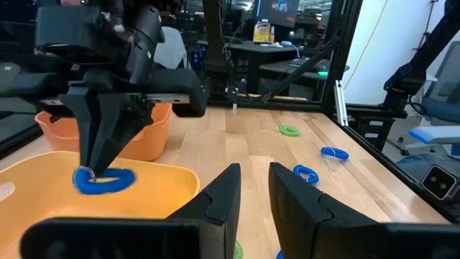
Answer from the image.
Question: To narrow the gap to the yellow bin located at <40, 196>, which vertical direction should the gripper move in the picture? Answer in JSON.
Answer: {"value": "down"}

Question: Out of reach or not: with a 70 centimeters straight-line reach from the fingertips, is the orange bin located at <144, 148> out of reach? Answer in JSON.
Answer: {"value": false}

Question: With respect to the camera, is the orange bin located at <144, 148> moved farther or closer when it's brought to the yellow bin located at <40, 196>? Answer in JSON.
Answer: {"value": "closer"}

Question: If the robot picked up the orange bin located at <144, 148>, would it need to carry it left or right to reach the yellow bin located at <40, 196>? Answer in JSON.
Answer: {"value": "left"}

